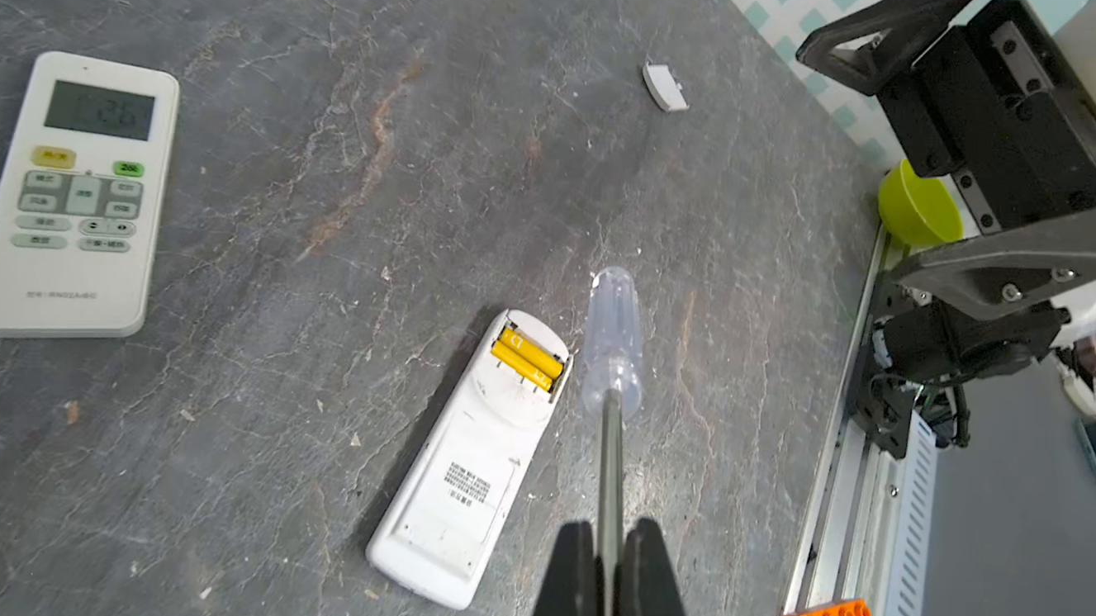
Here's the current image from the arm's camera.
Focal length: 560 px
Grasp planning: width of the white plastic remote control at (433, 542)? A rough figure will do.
Around 5 cm, I'd say.
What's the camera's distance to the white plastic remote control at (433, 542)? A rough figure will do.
Looks like 27 cm.
